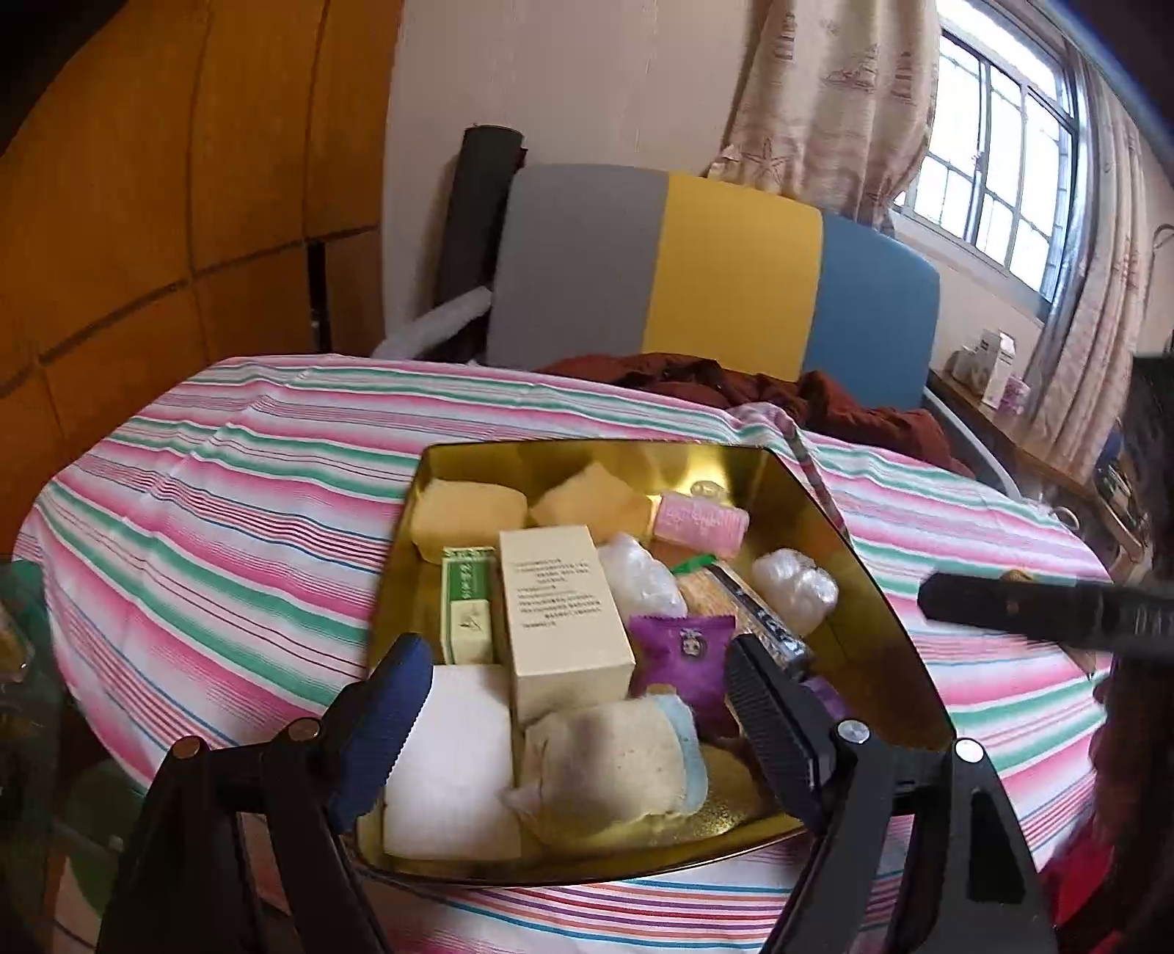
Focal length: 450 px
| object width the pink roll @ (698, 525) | 3.6 cm |
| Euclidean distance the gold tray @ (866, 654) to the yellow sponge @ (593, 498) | 20.9 cm |
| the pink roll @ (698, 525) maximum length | 6.2 cm |
